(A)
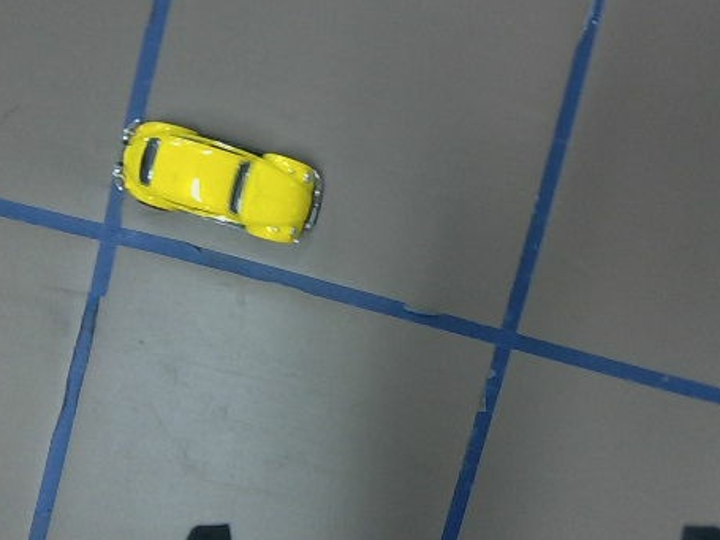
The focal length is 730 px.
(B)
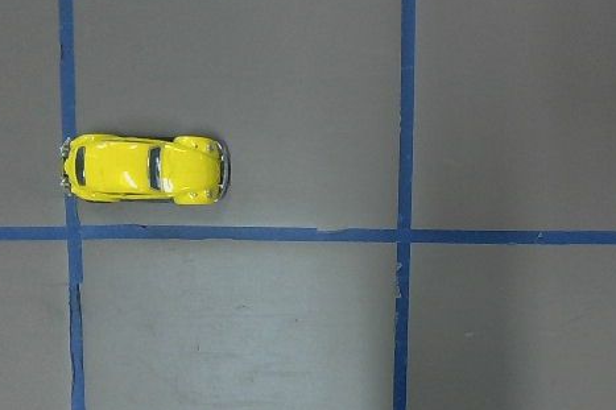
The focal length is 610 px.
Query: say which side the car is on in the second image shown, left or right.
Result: left
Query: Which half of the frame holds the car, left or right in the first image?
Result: left
